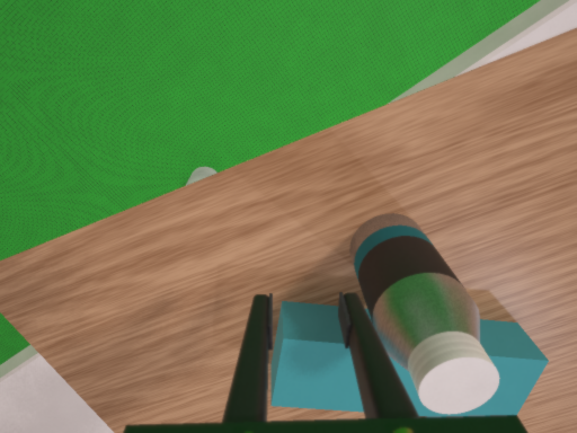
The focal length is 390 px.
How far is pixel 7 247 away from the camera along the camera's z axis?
4.101ft

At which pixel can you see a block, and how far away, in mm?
(331, 377), 236 mm

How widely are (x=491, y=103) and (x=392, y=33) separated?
0.931m

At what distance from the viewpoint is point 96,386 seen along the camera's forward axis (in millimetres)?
279

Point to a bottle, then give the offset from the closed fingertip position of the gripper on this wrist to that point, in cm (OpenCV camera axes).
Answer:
(423, 314), offset (4.8, 0.6, 1.0)

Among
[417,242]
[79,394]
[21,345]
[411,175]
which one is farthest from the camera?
[21,345]

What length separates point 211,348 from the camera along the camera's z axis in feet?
0.876

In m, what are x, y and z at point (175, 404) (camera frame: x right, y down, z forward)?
(-0.084, 0.140, 0.290)

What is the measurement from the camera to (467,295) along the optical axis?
165mm

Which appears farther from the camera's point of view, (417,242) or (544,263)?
(544,263)

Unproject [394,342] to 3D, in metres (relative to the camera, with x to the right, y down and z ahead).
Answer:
(0.045, 0.053, 0.163)

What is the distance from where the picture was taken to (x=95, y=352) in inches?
10.42

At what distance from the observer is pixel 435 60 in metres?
1.049

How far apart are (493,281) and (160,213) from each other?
8.30 inches

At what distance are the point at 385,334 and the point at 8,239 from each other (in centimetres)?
141.9

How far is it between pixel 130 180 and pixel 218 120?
0.329 metres

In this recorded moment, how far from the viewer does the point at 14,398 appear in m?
0.282

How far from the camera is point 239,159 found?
115.0 centimetres

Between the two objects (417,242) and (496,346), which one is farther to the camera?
(496,346)
